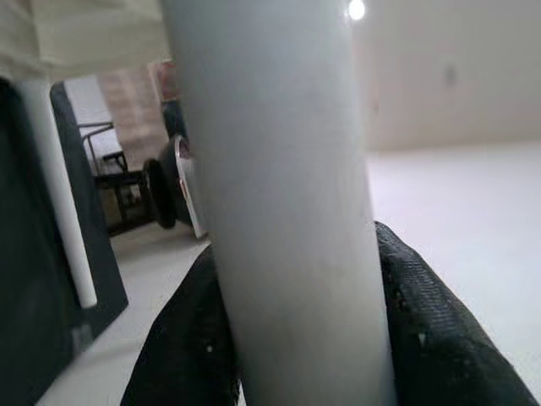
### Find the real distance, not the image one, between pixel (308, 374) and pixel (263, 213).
About 3.0 cm apart.

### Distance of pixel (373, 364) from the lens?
It's roughly 6.1 cm from the lens.

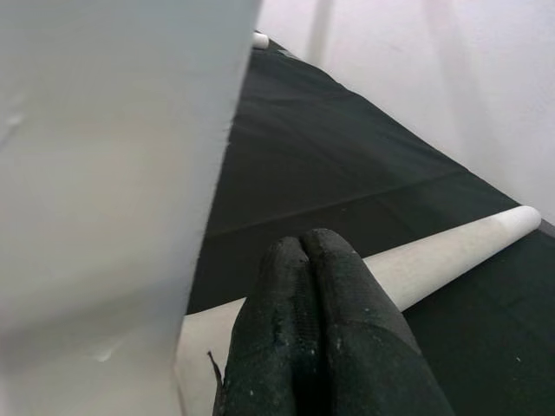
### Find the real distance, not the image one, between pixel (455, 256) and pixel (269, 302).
About 28.5 cm apart.

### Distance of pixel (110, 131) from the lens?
It's roughly 6.5 cm from the lens.

